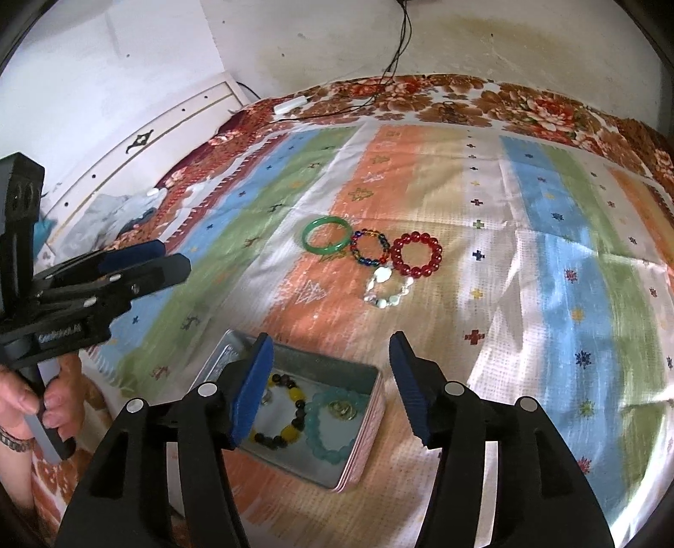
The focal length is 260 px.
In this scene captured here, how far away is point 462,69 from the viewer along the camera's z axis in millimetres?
662

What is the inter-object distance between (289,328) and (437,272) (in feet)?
0.597

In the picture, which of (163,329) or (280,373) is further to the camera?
(163,329)

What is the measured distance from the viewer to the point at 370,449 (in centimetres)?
17.3

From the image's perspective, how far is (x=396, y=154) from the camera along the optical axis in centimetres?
50.3

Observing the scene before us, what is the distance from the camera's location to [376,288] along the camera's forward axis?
0.973ft

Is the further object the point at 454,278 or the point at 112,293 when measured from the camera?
the point at 454,278

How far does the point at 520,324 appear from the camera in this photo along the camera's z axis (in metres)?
0.217

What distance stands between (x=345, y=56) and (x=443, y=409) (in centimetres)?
117.3

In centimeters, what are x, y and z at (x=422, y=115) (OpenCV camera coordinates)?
(25.4, -46.9, 64.5)

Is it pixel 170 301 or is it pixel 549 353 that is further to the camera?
pixel 170 301

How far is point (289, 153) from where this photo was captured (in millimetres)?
629

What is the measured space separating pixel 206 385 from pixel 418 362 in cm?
7.7

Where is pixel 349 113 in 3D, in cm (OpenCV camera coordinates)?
(4.2, -53.1, 75.2)

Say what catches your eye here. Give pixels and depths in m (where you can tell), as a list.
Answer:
- black-and-yellow bead bracelet (282,417)
- tin box (362,428): 0.139 m
- clear crystal bracelet (388,287)
- red bead bracelet (416,254)
- multicoloured bead bracelet (370,248)
- bangle (327,235)

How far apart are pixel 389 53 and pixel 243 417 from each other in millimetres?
1129

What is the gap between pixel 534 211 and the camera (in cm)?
31.1

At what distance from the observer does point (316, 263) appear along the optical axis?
34.4 cm
